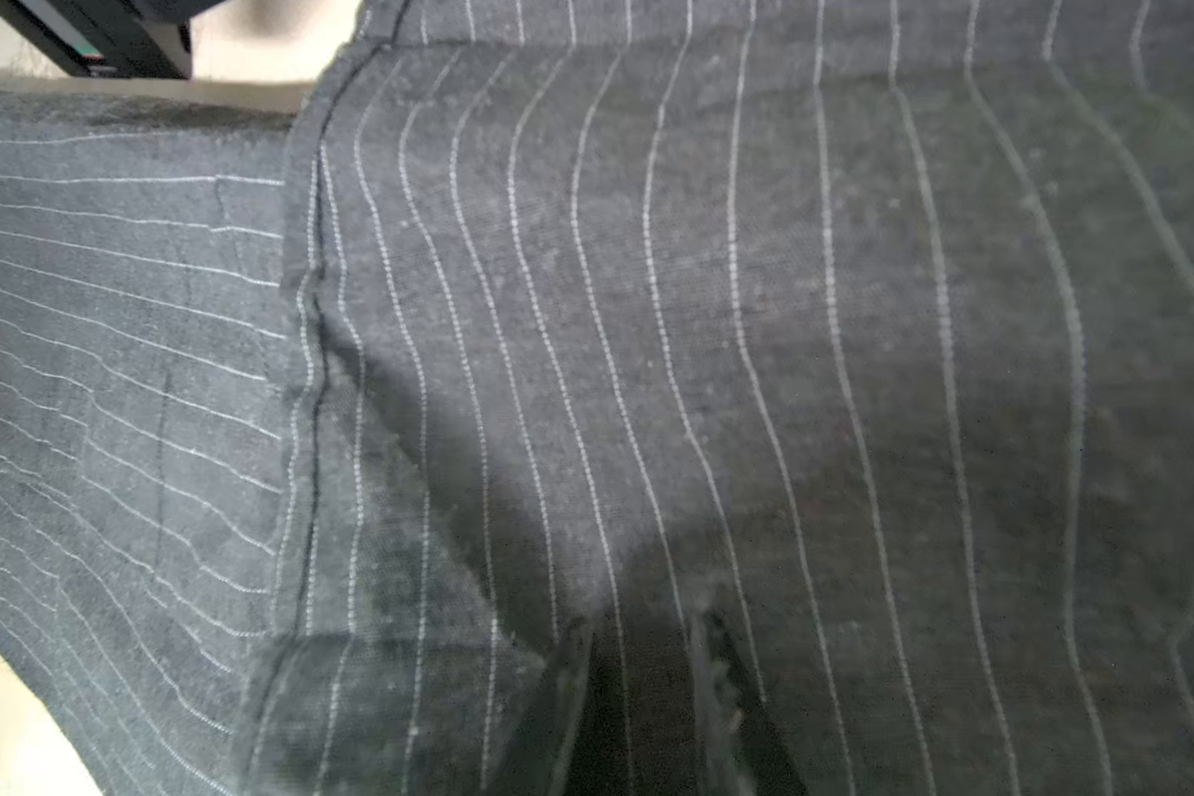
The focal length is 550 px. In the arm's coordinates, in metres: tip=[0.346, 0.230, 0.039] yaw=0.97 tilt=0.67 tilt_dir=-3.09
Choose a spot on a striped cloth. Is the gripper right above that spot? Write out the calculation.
Striped cloth: pixel (781, 274)
Where the gripper would land: (643, 652)
Gap right in the picture ≈ 0.026 m
Gap up in the picture ≈ 0.060 m
Picture right, in the arm's axes = (cos(yaw), sin(yaw)) = (cos(0.97), sin(0.97)) = (0.565, 0.825)
Picture up, in the arm's axes = (-sin(yaw), cos(yaw)) = (-0.825, 0.565)
Move = gap right × picture right + gap up × picture up = 0.026 × (0.565, 0.825) + 0.060 × (-0.825, 0.565) = (-0.035, 0.055) m
Target = tip + move = (0.346, 0.230) + (-0.035, 0.055) = (0.311, 0.285) m
Length of the move = √((-0.035)² + 0.055²) = 0.065 m
Lined up (within 0.02 m)? 0.065 ≥ 0.02, so no
